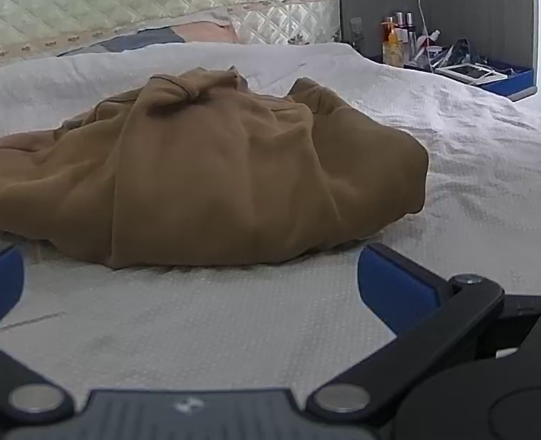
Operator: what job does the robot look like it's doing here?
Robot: Handling or folding clothing
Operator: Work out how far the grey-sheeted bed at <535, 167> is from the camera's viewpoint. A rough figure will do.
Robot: 62 cm
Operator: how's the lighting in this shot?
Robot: Dim, soft indoor light
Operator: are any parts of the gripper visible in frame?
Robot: Yes, parts of the gripper show along the bottom of the photo.
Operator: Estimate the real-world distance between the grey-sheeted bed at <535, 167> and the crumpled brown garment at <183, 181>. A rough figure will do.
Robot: 46 cm
